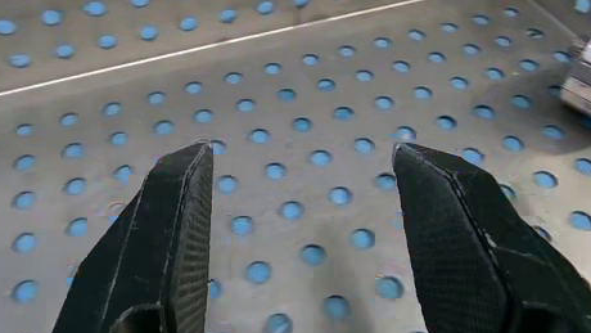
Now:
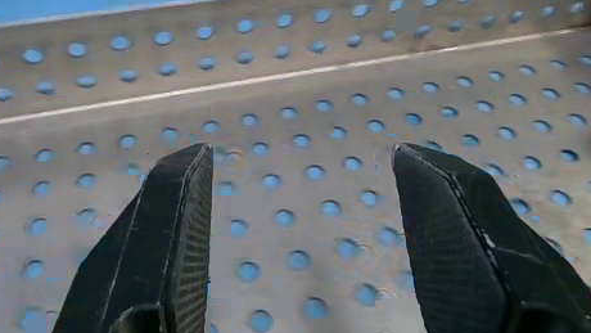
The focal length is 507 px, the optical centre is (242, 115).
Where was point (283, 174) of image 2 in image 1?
[137, 163]
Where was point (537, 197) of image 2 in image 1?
hidden
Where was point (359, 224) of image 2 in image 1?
[209, 212]
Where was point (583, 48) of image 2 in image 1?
[477, 6]
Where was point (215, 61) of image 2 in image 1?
[73, 47]
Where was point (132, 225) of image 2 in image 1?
on the gripper
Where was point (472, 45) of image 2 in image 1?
[359, 12]
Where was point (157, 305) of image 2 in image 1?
on the gripper
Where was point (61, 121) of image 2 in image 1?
out of view
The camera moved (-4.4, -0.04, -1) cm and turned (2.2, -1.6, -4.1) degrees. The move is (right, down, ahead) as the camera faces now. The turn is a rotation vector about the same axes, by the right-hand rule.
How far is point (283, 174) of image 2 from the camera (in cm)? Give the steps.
Match in image 1: (137, 163)
Lens distortion: small
With the camera's turn undone = (137, 163) rotated by (-2.2, 1.6, 4.1) degrees = (147, 175)
Shift in x = 147 - 283 = -136 px
Pixels from centre = 147 - 242 = -95 px
Depth = (focal length * move right - pixels from centre * move ahead) / shift = (507 * (-4.4) - (-95) * (-1)) / (-136) = (-2230.8 - 95) / (-136) = -2325.8 / (-136) = 17.1 cm
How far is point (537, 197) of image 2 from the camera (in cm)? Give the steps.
Match in image 1: hidden, so can't triangulate
Depth by eye: about 16.5 cm
